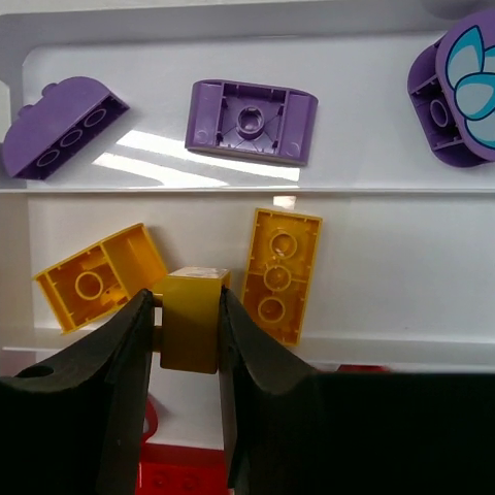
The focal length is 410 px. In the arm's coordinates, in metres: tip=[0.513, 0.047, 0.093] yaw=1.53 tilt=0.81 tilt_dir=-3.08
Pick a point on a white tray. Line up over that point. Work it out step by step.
White tray: at (422, 288)
Where the gripper would land: (186, 298)
Error right in the picture ≈ 0.114 m
Error up in the picture ≈ -0.005 m (measured in the arm's xy plane; from this camera angle, the point appears above the landing spot)
Picture right, in the arm's axes = (cos(yaw), sin(yaw)) = (cos(1.53), sin(1.53)) = (0.041, 0.999)
Picture up, in the arm's axes = (-sin(yaw), cos(yaw)) = (-0.999, 0.041)
Move = error right · picture right + error up · picture up = 0.114 · (0.041, 0.999) + (-0.005) · (-0.999, 0.041) = (0.010, 0.114) m
New position = tip + move = (0.513, 0.047) + (0.010, 0.114) = (0.523, 0.161) m
Distance to move = √(0.010² + 0.114²) = 0.114 m
Already lined up (within 0.02 m)? 0.114 ≥ 0.02, so no
